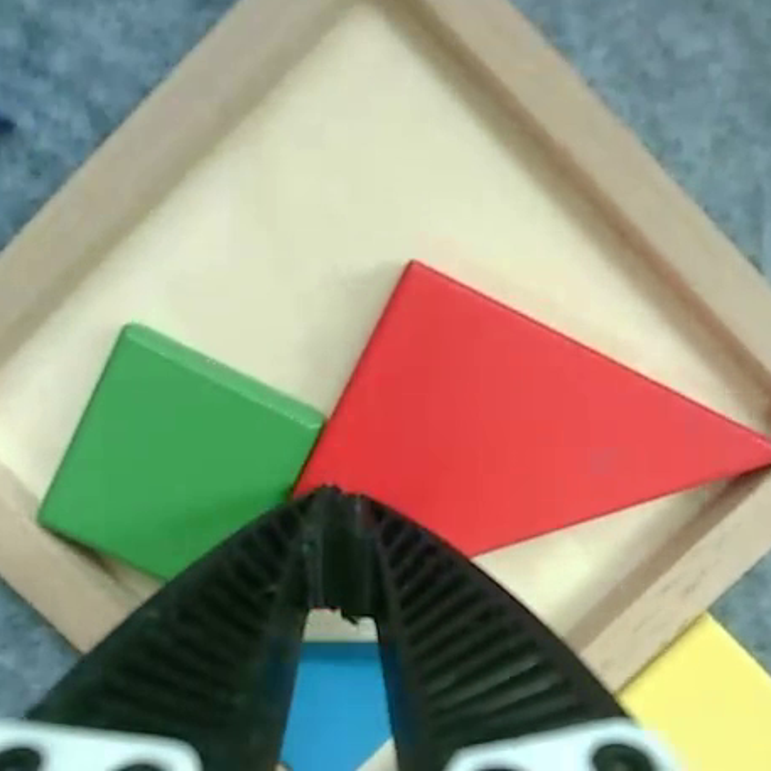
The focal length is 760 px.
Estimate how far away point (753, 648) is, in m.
0.136
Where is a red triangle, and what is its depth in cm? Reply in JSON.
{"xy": [510, 425], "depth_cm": 12.2}
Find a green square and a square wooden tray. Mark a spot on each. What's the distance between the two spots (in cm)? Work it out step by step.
Green square: pixel (181, 476), depth ≈ 12.3 cm
Square wooden tray: pixel (140, 183), depth ≈ 11.9 cm
Offset across the image ≈ 4.7 cm
Depth offset = 12.3 - 11.9 = 0.4 cm
Total distance = √(offset across the image² + depth offset²) = √(4.7² + 0.4²) = 4.7 cm
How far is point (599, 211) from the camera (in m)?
0.124
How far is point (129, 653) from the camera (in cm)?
8.5
